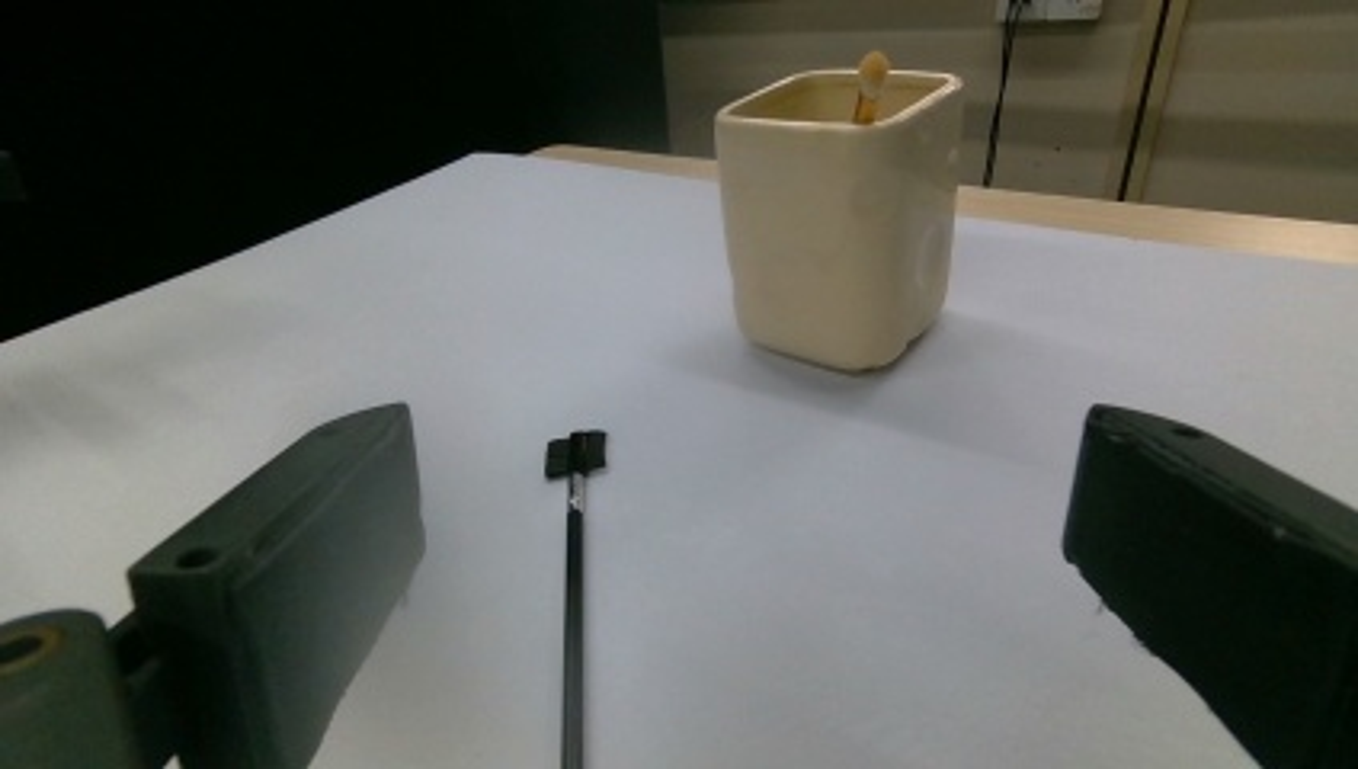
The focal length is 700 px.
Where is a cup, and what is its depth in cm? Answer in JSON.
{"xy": [837, 219], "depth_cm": 26.4}
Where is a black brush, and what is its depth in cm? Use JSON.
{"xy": [571, 591], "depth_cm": 23.0}
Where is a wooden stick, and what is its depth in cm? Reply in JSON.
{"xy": [869, 84], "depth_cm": 22.9}
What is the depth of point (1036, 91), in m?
1.31
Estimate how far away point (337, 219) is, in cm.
60.2
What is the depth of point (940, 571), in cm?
21.9
